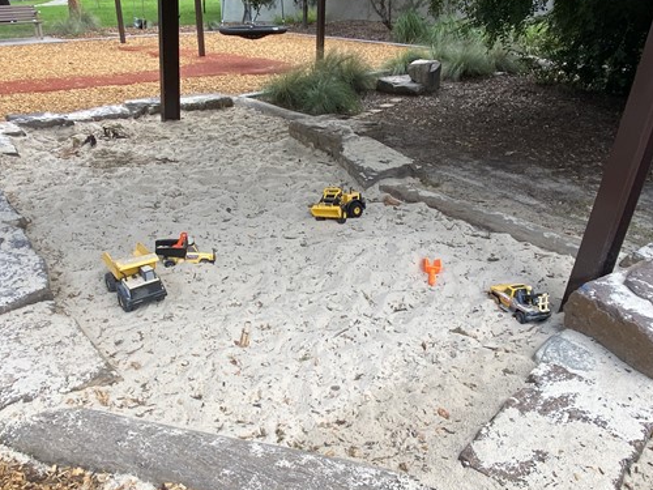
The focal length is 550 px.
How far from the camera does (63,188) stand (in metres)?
4.29

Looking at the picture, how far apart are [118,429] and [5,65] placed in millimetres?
10066

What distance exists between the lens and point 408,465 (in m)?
1.94

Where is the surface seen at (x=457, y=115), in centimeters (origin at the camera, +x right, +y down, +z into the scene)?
(159, -157, 676)

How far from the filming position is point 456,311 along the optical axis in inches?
110

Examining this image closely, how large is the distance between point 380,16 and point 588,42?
454 inches

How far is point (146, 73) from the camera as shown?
9438mm

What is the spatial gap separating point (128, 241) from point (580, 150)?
4.24m

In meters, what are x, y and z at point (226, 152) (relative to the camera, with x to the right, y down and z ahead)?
(-0.96, -0.89, 5.26)

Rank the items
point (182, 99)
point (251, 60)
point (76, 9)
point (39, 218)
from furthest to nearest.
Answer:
1. point (76, 9)
2. point (251, 60)
3. point (182, 99)
4. point (39, 218)

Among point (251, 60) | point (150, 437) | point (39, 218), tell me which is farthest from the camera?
point (251, 60)

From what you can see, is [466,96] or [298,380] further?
[466,96]

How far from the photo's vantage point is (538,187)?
4.54 m

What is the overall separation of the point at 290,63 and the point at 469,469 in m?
9.97

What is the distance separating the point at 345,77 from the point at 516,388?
251 inches

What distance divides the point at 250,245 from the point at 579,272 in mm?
1888

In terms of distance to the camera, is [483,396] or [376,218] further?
[376,218]

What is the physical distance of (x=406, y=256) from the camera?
3253 millimetres

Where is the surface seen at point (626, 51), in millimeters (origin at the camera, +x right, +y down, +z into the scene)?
(3474, -2242, 6573)

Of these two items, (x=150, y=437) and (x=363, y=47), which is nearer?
(x=150, y=437)

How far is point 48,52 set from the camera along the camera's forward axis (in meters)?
11.3

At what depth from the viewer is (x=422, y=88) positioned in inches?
310

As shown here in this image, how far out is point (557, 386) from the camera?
2146 mm
